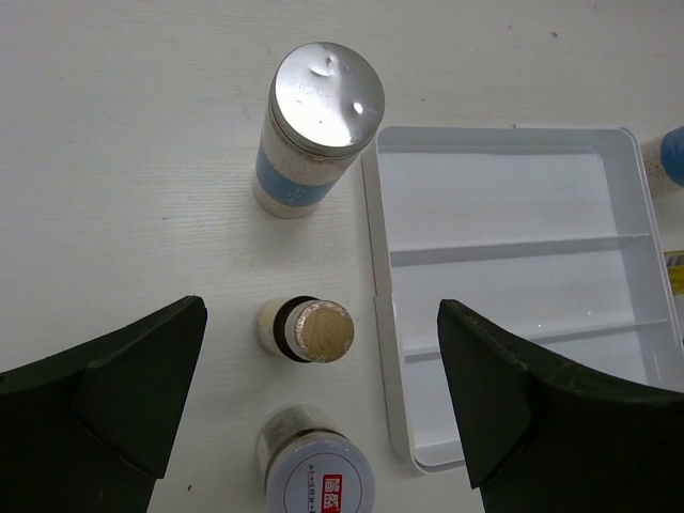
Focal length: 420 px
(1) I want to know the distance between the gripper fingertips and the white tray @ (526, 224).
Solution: 31.5 cm.
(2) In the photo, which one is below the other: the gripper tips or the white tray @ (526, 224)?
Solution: The gripper tips.
